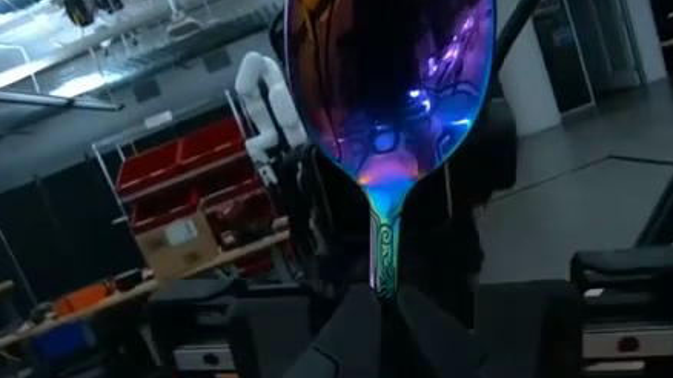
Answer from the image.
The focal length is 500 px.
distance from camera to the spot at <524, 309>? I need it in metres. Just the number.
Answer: 0.141
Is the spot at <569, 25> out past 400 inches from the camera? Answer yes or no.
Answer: No
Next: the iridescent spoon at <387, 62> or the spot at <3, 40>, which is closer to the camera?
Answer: iridescent spoon at <387, 62>
